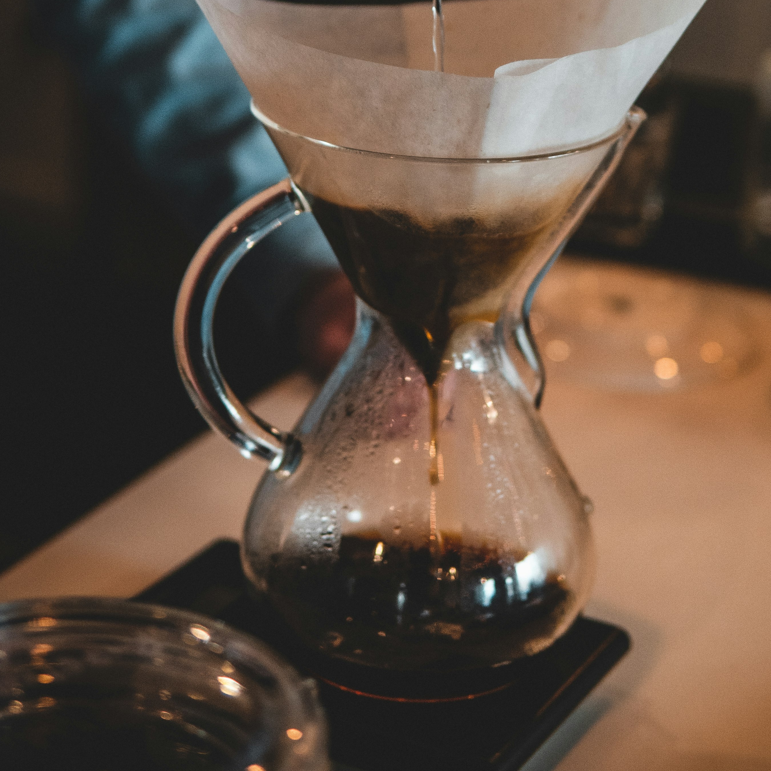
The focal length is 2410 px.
the glass chemex carafe width (real) = 12.2 cm
camera-to-black digital scale distance = 85.7 cm
longest extent of the glass chemex carafe = 19.0 cm
